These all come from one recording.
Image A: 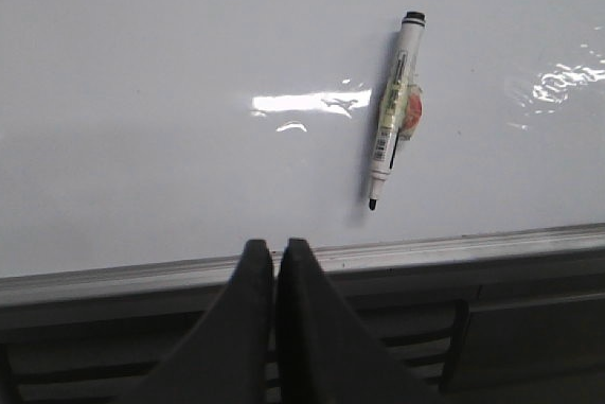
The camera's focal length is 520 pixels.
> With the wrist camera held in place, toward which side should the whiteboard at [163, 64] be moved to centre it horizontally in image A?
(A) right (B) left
A
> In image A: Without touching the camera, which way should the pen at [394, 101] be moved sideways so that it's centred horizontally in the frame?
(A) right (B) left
B
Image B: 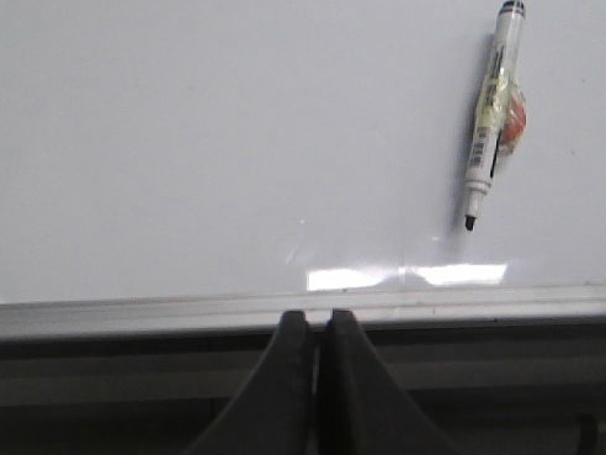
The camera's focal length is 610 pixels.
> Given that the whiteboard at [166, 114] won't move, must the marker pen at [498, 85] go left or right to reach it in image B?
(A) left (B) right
A
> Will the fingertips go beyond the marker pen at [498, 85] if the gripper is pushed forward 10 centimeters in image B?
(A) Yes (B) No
B
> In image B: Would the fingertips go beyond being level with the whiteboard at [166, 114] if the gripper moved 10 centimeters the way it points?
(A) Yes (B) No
B
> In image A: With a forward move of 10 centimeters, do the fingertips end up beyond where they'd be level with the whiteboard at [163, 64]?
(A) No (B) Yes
A
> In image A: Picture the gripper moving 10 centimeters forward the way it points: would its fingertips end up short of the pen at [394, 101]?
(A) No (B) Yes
B
